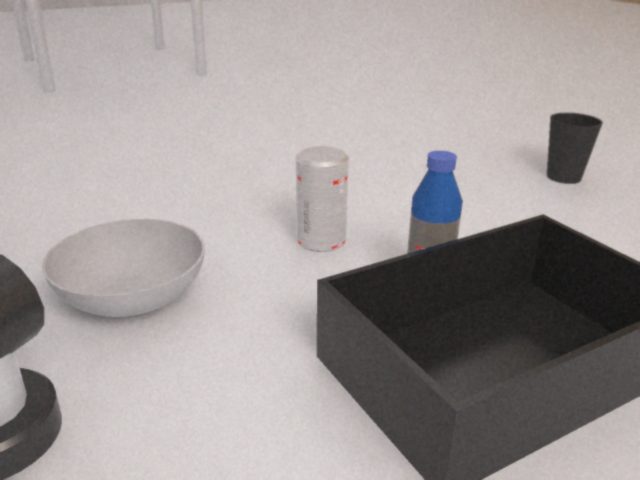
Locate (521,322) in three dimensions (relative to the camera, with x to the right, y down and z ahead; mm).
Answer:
(214, 88, 650)

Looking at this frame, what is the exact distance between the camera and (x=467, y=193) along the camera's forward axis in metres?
0.956

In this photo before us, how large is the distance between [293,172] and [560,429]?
24.98 inches

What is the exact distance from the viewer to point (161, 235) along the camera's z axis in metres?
0.740

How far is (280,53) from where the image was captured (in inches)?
74.22

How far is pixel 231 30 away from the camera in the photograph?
2238 mm

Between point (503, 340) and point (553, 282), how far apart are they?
115 millimetres

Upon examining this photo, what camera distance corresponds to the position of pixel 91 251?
71.9 centimetres

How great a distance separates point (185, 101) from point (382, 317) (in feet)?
3.120

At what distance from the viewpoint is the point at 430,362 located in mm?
590

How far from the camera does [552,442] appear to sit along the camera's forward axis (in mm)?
506

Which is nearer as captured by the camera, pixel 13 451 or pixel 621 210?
pixel 13 451

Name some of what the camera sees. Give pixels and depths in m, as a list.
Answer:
- bowl (124,266): 0.730 m
- cup (570,145): 0.958 m

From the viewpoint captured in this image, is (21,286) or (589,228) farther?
(589,228)

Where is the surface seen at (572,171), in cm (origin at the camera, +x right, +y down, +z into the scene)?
(40.4, -11.0, 98.1)

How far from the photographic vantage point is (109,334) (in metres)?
0.628

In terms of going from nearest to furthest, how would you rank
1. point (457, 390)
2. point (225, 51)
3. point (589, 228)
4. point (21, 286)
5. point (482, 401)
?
point (482, 401) → point (21, 286) → point (457, 390) → point (589, 228) → point (225, 51)

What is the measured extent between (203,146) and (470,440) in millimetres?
828
